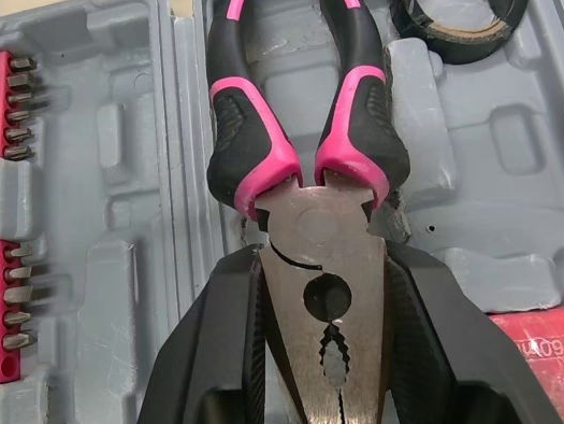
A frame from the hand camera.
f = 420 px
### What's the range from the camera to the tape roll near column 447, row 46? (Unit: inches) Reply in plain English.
The camera is 5.5 in from the tape roll near column 447, row 46.

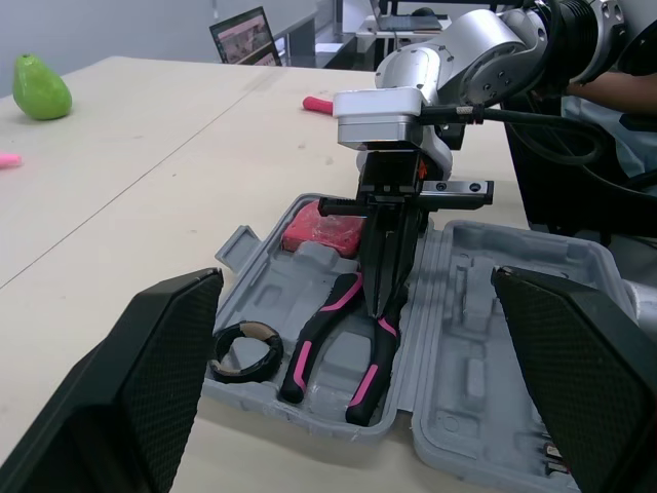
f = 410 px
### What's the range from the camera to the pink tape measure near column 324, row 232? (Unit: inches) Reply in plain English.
The camera is 12.5 in from the pink tape measure near column 324, row 232.

